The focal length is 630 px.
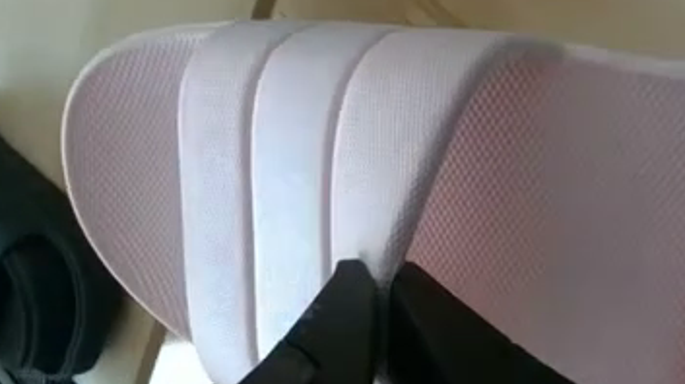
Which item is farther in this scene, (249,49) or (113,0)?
(113,0)

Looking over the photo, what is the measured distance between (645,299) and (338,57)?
0.250 ft

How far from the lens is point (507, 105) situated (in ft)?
0.378

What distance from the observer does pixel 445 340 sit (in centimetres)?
7.6

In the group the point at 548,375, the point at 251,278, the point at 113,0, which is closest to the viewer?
the point at 548,375

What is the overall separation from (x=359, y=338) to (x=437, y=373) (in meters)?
0.010

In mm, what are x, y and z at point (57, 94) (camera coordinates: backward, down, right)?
(-339, -54, -156)

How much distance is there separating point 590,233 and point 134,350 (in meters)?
0.275

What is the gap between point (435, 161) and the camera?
0.101 metres

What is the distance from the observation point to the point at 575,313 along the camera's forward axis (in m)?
0.126

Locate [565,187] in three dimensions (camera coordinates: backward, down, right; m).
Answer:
(-0.120, -0.001, 0.042)

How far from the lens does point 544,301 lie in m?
0.126

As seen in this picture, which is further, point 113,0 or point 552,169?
point 113,0

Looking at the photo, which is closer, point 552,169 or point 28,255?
point 552,169

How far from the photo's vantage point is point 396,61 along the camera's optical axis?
4.37 inches

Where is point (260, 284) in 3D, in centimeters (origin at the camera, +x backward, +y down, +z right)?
(-12.9, 1.9, -1.7)

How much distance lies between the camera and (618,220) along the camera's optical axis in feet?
0.394

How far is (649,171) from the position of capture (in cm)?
11.7

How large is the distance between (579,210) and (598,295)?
0.060ft

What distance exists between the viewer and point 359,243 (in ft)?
0.352

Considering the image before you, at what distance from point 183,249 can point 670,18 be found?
0.869 ft

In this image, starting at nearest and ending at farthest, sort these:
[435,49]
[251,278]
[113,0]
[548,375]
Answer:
[548,375], [435,49], [251,278], [113,0]
